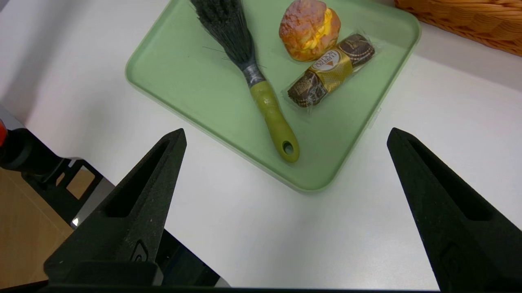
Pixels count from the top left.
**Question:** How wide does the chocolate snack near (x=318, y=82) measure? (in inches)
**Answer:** roughly 1.6 inches

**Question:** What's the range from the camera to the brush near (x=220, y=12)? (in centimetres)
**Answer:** Close to 32.0 centimetres.

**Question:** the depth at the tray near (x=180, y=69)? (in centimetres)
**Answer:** It's 41.7 centimetres away.

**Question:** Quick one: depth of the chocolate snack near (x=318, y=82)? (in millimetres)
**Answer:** 321 millimetres.

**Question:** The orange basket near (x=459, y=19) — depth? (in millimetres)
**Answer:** It's roughly 296 millimetres from the lens.

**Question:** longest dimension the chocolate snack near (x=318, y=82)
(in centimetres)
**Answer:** 11.3 centimetres, roughly.

